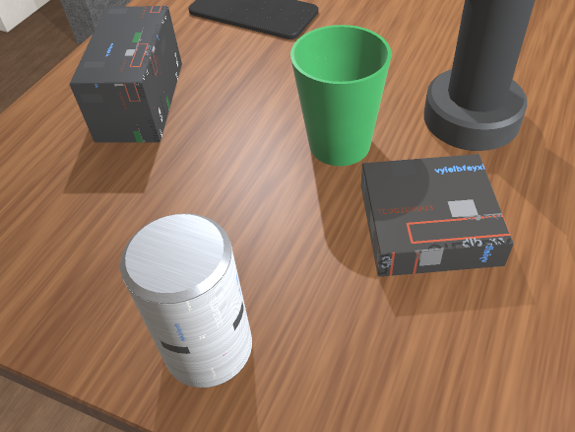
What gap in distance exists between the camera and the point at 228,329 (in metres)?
0.374

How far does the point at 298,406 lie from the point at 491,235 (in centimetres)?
20.0

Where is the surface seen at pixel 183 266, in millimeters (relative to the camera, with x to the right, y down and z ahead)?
(-60, 29, 337)

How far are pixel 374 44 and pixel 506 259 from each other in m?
0.219

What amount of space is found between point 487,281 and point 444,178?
0.314ft

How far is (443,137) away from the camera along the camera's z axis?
558 mm

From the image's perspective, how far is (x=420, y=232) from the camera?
1.495 ft

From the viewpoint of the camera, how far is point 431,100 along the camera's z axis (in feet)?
1.830

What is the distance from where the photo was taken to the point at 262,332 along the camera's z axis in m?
0.443

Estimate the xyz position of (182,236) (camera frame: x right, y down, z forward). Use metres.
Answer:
(-0.063, 0.012, 0.352)

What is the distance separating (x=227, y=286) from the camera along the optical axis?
348mm

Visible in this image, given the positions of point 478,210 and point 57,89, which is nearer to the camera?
point 478,210

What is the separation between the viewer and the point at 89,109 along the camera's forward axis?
56.2cm

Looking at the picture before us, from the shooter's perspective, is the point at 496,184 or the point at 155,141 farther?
the point at 155,141

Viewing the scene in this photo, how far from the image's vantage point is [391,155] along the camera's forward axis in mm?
559

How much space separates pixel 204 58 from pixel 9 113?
0.219m

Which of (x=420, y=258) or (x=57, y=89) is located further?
(x=57, y=89)
